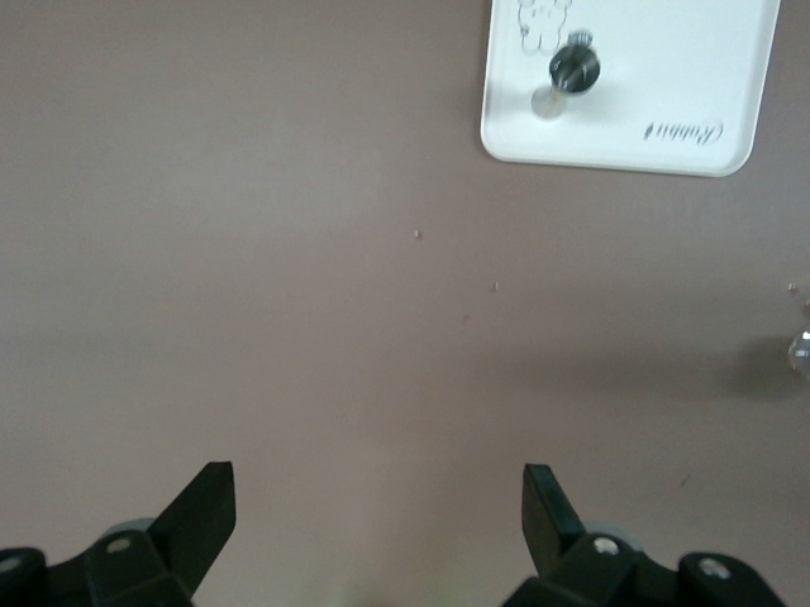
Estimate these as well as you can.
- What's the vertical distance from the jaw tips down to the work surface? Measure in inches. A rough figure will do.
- 18 in.
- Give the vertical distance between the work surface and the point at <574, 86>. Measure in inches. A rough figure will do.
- 4 in.
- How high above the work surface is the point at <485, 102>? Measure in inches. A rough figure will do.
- 0 in.
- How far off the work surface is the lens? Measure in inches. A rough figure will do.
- 24 in.
